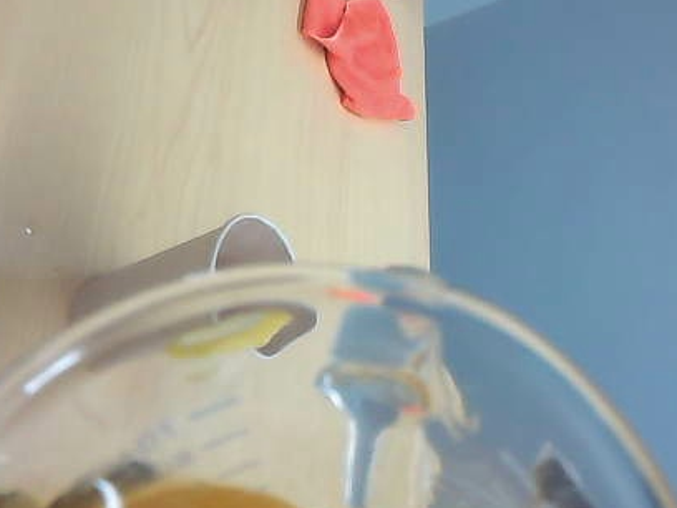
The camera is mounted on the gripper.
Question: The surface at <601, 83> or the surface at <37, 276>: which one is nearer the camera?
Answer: The surface at <37, 276> is closest.

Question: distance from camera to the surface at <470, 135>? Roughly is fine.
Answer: Approximately 222 cm.

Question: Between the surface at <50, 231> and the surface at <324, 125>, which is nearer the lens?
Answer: The surface at <50, 231> is in front.

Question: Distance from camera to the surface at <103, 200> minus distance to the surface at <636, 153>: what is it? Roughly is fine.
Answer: Around -144 cm, I think.

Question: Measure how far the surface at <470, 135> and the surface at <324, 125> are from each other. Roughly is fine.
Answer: I get 164 cm.

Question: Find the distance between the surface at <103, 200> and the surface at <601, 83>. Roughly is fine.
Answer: My estimate is 188 cm.

